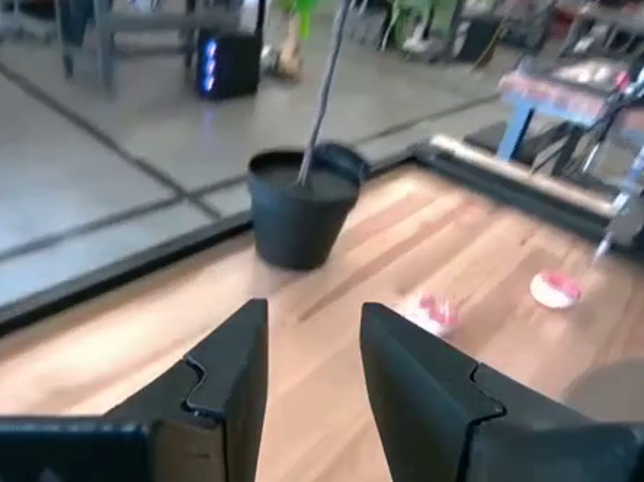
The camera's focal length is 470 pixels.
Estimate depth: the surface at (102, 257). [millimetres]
The depth is 1951 mm.
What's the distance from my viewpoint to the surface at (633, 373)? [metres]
Estimated at 0.481 m.
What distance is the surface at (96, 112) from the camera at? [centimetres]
I'd say 329.6 cm.
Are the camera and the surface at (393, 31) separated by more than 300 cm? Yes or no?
Yes.
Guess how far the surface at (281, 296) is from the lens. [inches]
It's 19.1 in away.
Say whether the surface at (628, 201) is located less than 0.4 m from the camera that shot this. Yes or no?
No.
